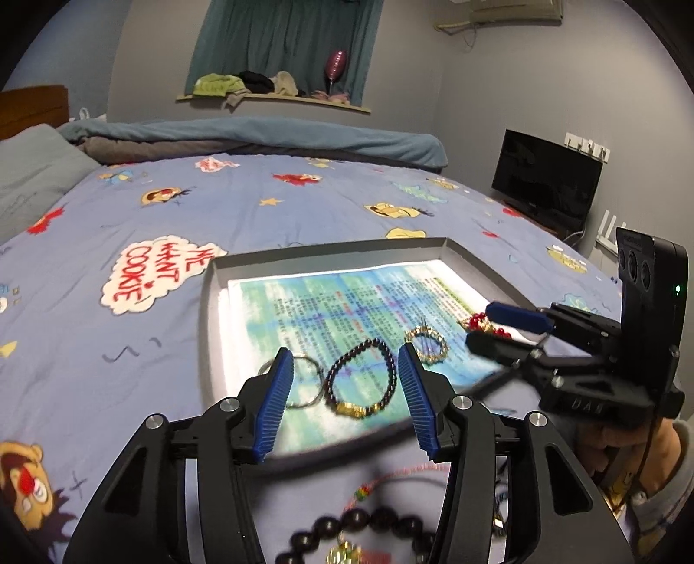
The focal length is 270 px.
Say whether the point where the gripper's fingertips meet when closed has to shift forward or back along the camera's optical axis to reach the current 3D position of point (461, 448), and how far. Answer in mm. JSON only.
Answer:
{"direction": "back", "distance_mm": 73}

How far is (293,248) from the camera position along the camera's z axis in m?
0.260

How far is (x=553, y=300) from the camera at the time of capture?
1.042 ft

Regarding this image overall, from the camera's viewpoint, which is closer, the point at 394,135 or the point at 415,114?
the point at 394,135

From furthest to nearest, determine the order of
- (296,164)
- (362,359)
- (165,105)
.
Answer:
(165,105) > (296,164) > (362,359)

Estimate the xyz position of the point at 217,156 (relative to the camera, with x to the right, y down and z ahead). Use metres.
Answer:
(-0.455, -0.460, 0.782)

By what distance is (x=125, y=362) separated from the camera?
145 mm

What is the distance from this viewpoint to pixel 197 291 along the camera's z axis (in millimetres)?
229

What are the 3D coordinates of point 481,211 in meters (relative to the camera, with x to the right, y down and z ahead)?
(0.383, -0.214, 0.673)

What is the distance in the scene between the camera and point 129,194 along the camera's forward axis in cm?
42.3

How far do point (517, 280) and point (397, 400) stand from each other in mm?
301

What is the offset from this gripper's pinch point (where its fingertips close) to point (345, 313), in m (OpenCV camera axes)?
(-0.001, -0.011, 0.110)

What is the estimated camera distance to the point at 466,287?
0.305 m

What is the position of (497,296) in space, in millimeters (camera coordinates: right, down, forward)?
(173, 11, 274)

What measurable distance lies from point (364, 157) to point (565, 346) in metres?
1.025

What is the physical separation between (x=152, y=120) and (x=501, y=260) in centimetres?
231.6

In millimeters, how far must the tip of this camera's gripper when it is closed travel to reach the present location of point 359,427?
56

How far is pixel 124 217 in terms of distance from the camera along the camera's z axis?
0.336 m

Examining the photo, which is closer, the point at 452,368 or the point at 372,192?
the point at 452,368

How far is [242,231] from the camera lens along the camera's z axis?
0.352 metres

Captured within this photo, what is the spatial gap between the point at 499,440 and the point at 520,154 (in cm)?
177.5

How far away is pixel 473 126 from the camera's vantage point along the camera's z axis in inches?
67.73

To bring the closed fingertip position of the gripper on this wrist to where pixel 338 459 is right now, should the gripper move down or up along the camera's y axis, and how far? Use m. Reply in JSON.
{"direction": "down", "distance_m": 0.065}

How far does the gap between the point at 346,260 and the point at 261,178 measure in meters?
0.456

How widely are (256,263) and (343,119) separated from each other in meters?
2.188

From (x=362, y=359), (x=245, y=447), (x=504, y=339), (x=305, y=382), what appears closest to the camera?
(x=245, y=447)

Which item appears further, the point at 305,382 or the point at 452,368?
the point at 452,368
